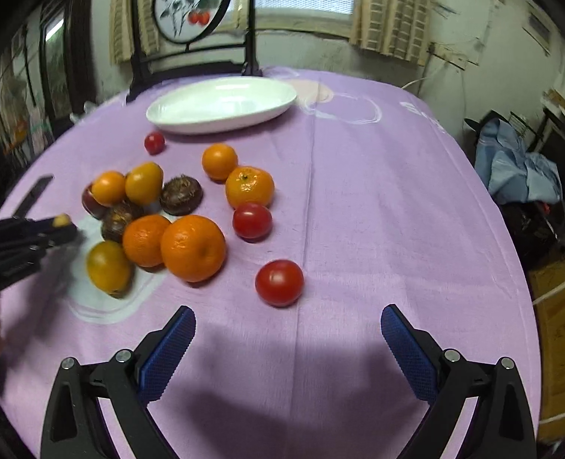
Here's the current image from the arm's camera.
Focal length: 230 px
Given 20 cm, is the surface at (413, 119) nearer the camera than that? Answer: no
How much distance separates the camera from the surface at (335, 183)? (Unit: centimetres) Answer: 22.9
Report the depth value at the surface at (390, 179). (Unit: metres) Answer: 0.236
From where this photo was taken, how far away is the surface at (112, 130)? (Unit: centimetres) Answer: 33.3
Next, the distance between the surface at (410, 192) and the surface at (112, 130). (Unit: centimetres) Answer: 51.5
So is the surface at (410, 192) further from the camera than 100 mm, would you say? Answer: yes
